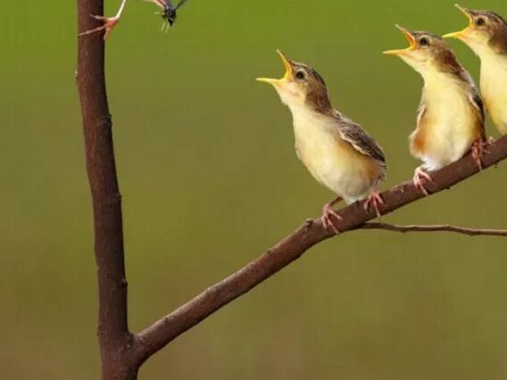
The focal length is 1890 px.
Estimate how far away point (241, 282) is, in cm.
82.7
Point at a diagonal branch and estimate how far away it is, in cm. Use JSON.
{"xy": [321, 234], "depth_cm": 80.4}
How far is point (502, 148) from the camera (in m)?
0.761
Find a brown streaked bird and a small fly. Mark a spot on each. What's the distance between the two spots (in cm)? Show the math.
Brown streaked bird: pixel (329, 141), depth: about 79.2 cm
Small fly: pixel (173, 12), depth: about 80.6 cm
Gap in the image plane: about 8.6 cm
Depth gap = 80.6 - 79.2 = 1.4 cm
Distance = sqrt(gap in the image plane^2 + depth gap^2) = sqrt(8.6^2 + 1.4^2) = 8.7 cm
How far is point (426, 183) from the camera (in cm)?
77.2
